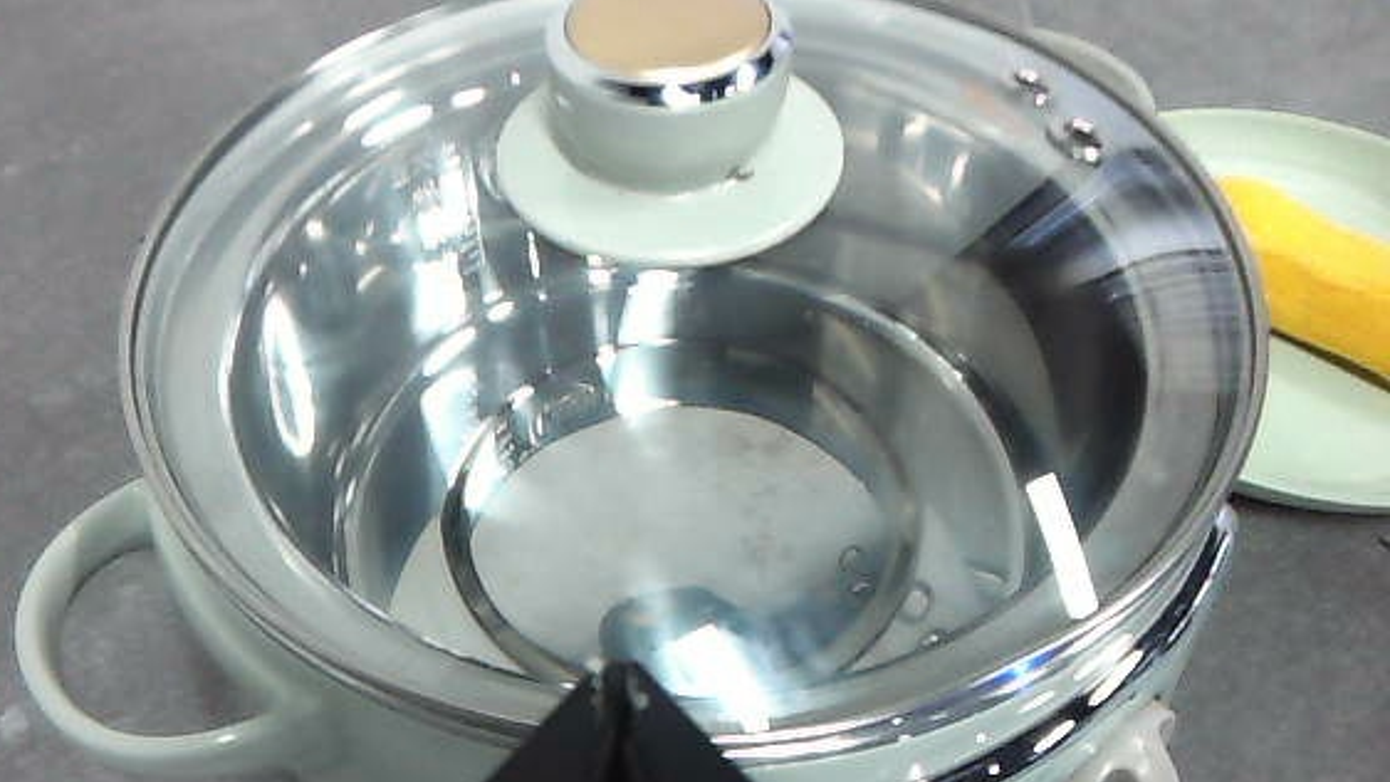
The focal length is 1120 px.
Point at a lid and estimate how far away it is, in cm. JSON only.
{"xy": [765, 337], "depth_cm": 36.3}
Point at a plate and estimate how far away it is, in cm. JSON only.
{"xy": [1321, 446], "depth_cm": 38.2}
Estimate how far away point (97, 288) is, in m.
0.469
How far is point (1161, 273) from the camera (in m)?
0.257
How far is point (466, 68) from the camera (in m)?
0.315
